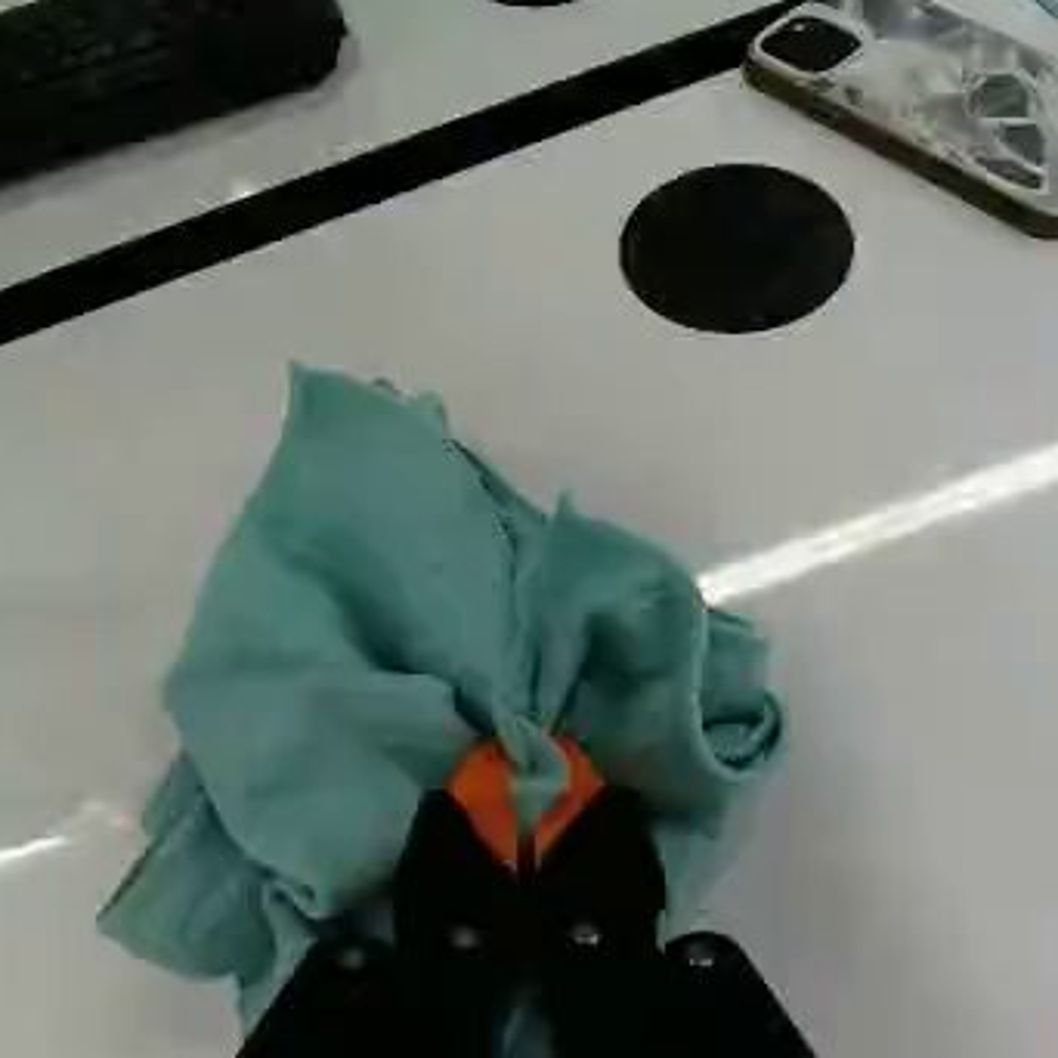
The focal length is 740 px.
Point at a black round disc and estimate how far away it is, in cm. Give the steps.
Location: (734, 249)
Edge pixels: (620, 249), (852, 249)
Size in pixels = 852 - 620 = 232 px
Actual size ≈ 9.0 cm
Distance from the camera = focal length * actual size / size in pixels = 740 * 9.0 / 232 = 28.7 cm
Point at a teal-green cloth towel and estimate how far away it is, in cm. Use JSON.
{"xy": [400, 614], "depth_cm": 15.1}
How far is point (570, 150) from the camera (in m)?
0.328
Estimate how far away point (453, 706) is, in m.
0.146
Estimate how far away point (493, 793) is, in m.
0.132
